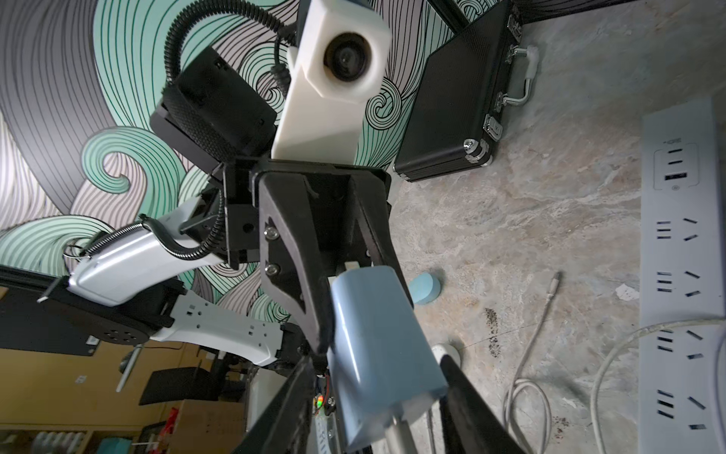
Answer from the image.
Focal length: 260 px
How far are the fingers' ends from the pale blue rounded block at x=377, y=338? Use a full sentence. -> Distance from the claw tips to the pale blue rounded block at x=377, y=338 is estimated at 0.9 in.
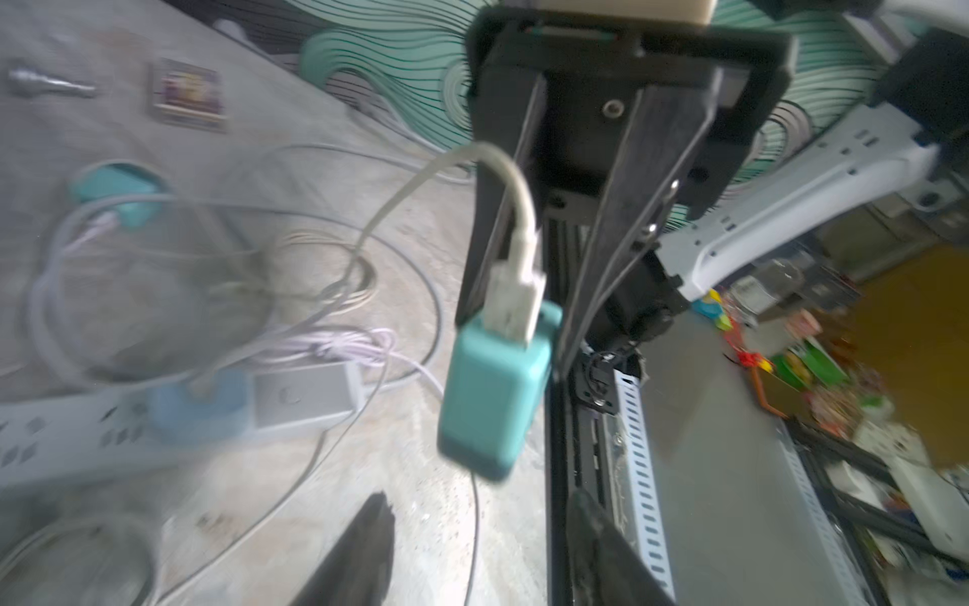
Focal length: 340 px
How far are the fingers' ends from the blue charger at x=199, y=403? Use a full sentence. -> Distance from the claw tips to the blue charger at x=199, y=403 is estimated at 7.5 in.
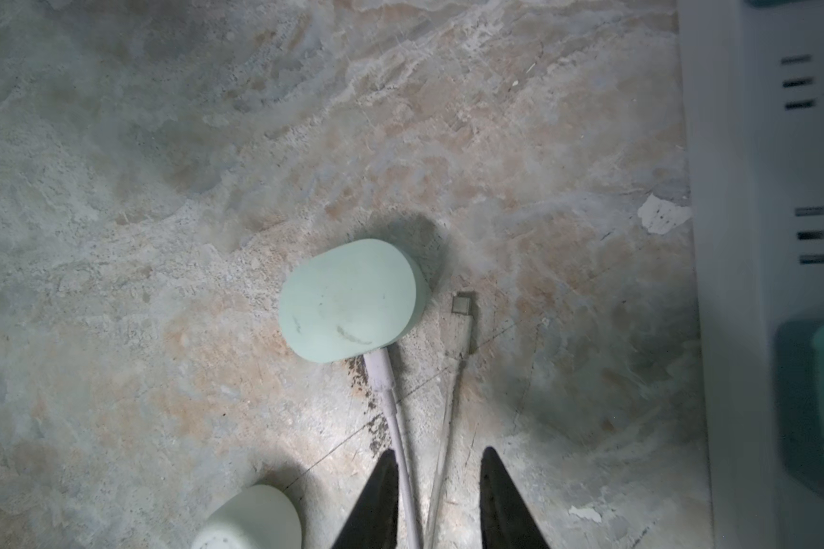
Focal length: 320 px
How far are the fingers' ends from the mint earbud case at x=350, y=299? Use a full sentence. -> Distance from the claw tips to the mint earbud case at x=350, y=299 is estimated at 2.4 in.
